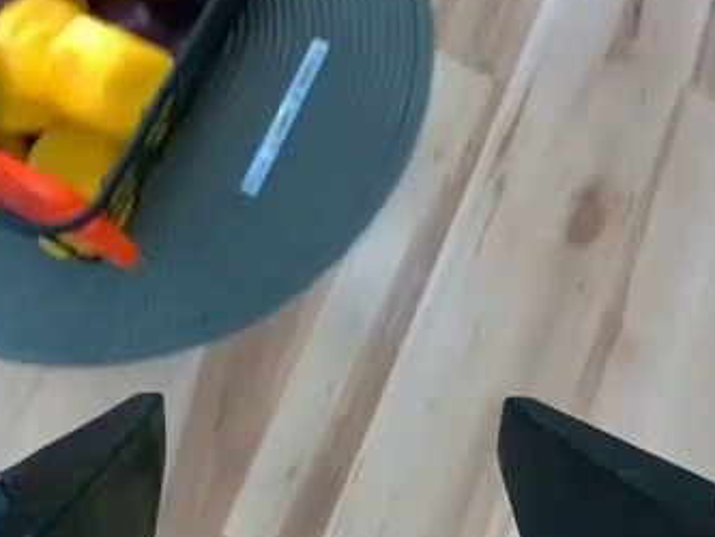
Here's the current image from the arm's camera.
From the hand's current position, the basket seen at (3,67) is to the left.
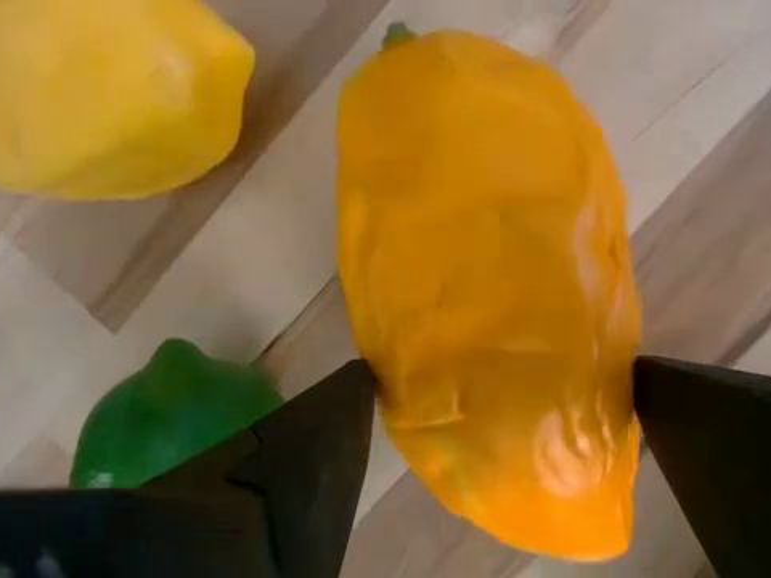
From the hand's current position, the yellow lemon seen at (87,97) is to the left.
